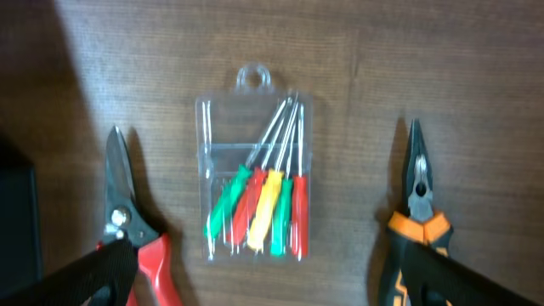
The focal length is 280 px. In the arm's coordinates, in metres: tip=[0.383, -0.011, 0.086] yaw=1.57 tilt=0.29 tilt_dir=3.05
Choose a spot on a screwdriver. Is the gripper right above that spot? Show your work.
Screwdriver: at (273, 185)
Spot straight below the gripper: (266, 188)
Error right in the picture ≈ 0.005 m
Error up in the picture ≈ 0.001 m
Picture right, in the arm's axes = (cos(yaw), sin(yaw)) = (cos(1.57), sin(1.57)) = (0.001, 1.000)
Picture up, in the arm's axes = (-sin(yaw), cos(yaw)) = (-1.000, 0.001)
Move = error right × picture right + error up × picture up = 0.005 × (0.001, 1.000) + 0.001 × (-1.000, 0.001) = (-0.001, 0.005) m
Target = tip + move = (0.383, -0.011) + (-0.001, 0.005) = (0.382, -0.006) m
Distance to move = √((-0.001)² + 0.005²) = 0.005 m
Lined up (within 0.02 m)? 0.005 < 0.02, so yes
